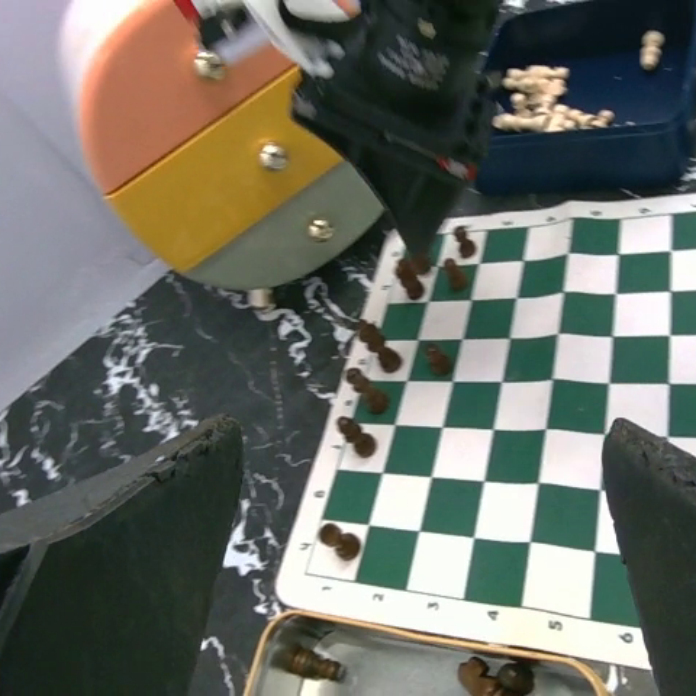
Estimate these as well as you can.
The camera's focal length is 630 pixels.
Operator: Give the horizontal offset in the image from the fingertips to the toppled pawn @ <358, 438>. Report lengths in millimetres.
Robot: Left 47 mm.
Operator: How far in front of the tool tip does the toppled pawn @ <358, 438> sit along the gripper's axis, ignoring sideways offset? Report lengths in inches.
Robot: About 5.8 in.
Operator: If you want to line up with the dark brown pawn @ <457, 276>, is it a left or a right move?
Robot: Right.
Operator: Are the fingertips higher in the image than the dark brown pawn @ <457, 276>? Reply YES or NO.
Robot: NO.
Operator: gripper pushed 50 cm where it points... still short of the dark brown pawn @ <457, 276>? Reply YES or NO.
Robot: NO.
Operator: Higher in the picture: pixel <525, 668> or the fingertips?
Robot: The fingertips.
